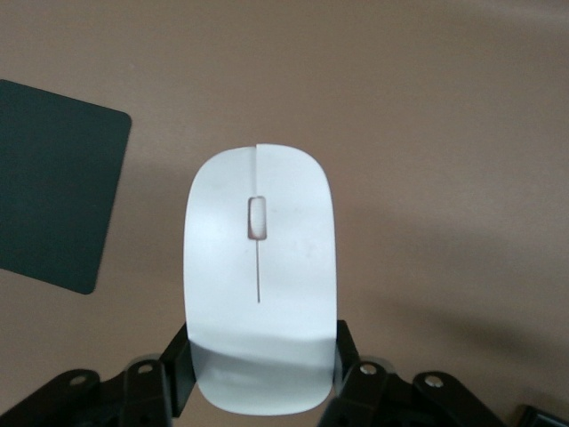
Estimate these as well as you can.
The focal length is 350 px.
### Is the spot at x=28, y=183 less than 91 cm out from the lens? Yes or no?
yes

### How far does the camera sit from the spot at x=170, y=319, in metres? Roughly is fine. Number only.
0.38

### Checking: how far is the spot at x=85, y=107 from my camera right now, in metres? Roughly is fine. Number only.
0.37

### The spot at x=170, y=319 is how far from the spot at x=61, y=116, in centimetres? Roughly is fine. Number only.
25

